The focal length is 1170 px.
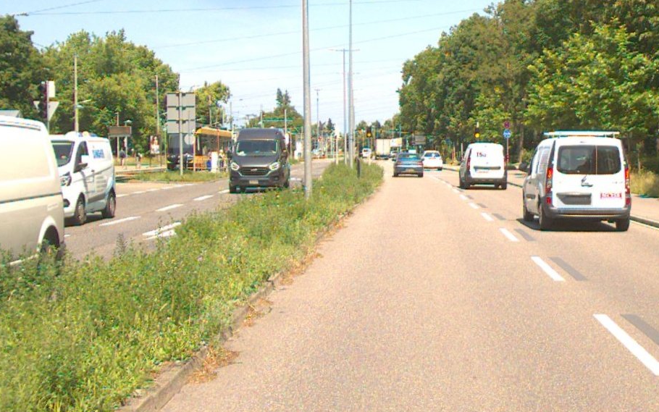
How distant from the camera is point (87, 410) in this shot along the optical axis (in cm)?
617

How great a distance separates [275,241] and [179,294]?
6.70 m

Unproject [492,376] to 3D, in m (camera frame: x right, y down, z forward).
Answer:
(1.10, 1.10, 7.89)

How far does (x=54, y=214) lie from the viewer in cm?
1354

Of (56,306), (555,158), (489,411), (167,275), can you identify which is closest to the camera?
(489,411)

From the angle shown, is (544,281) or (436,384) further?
(544,281)

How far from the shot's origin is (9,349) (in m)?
6.61

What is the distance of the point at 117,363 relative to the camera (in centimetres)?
694

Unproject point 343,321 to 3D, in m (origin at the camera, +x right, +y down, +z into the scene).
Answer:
(0.13, 0.98, 10.49)

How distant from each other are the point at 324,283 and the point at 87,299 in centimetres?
574

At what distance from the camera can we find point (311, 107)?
27097 mm

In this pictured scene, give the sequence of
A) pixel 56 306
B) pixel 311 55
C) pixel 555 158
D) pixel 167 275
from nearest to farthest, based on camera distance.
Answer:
pixel 56 306, pixel 167 275, pixel 555 158, pixel 311 55

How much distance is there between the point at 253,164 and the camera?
144 feet

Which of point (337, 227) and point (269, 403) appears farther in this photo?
point (337, 227)

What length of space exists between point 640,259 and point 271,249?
5708mm

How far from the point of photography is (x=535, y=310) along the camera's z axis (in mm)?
11055

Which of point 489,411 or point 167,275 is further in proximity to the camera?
point 167,275

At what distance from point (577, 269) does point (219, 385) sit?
27.0ft

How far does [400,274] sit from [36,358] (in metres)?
8.36

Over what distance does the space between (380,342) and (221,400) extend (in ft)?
7.81

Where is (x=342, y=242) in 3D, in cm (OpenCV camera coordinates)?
(22, 56, 1923)

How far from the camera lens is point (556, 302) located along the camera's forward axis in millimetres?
11703

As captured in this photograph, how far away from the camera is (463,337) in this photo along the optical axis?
9.57 m
